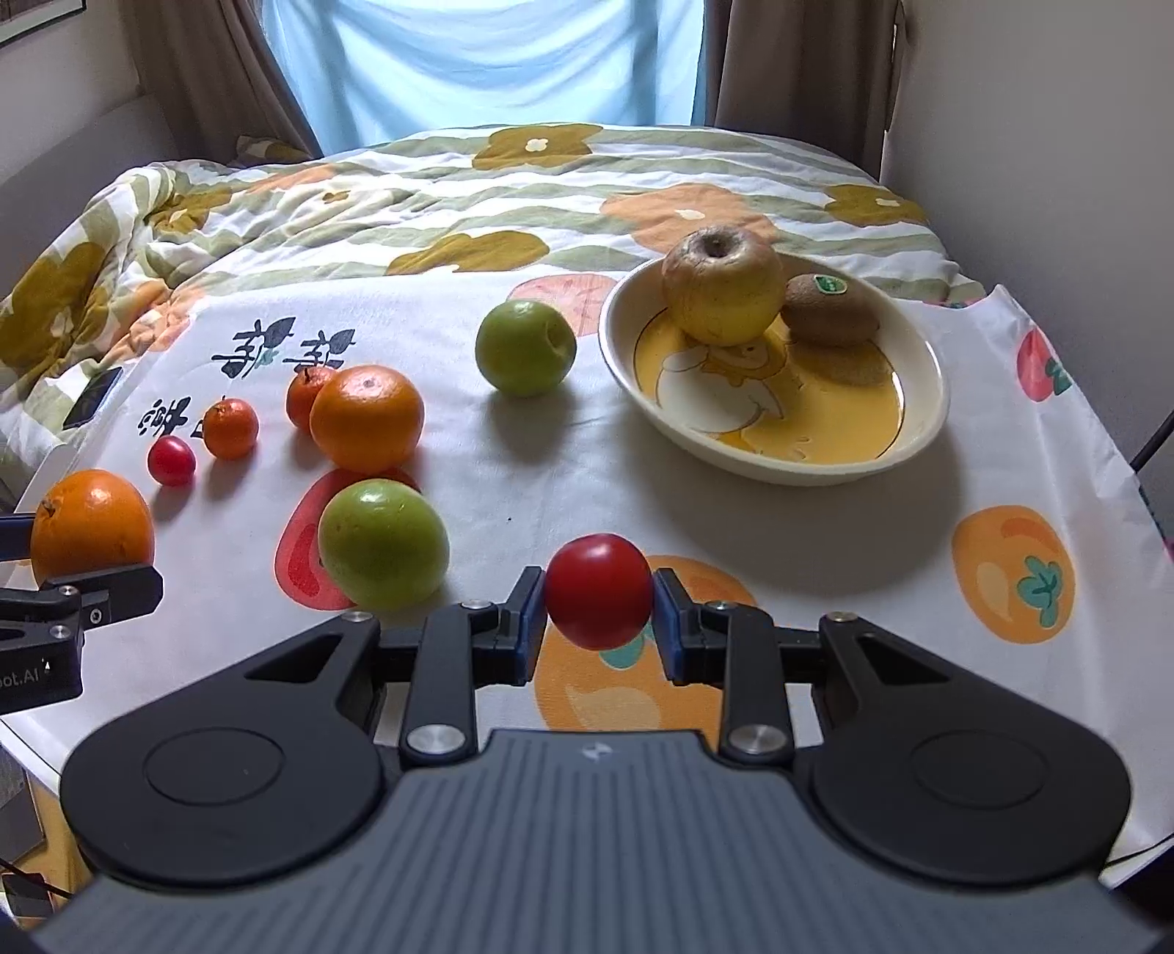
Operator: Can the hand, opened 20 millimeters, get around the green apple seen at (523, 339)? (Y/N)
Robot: N
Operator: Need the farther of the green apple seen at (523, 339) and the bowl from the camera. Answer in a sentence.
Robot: Of the green apple seen at (523, 339) and the bowl, the one with the larger depth is the bowl.
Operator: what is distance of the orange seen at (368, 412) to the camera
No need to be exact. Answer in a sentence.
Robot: From the viewpoint of this photo, the orange seen at (368, 412) is 244 millimeters away.
